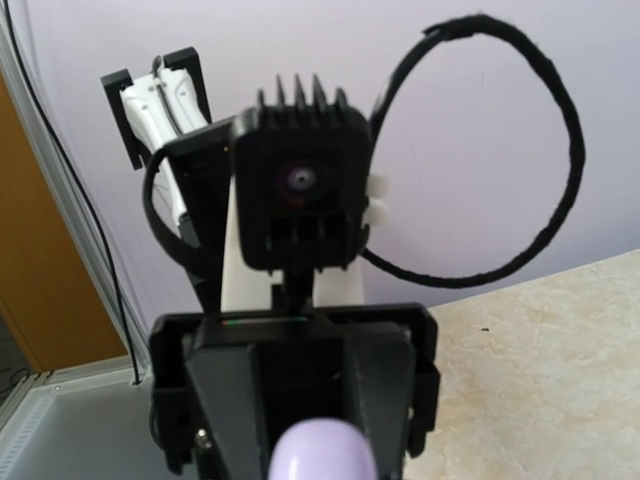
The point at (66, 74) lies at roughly 64.7 centimeters from the camera.
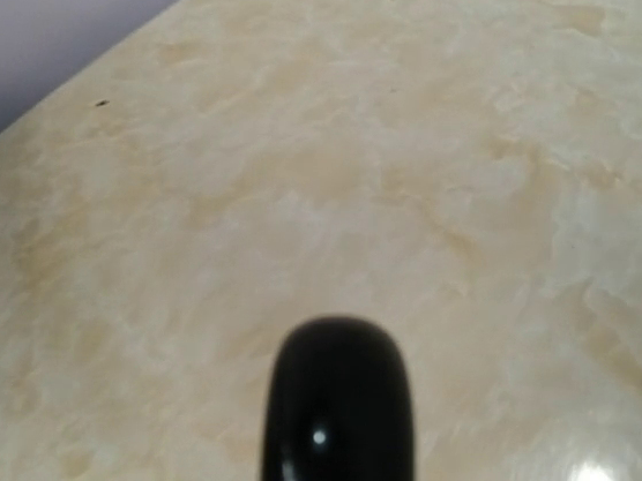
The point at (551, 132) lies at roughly 28.1 centimeters from the camera.
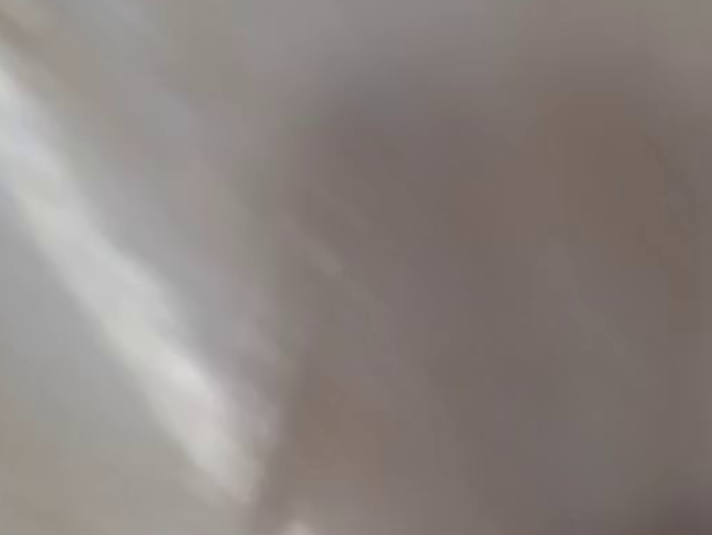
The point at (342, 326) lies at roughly 12.3 centimeters from the camera.
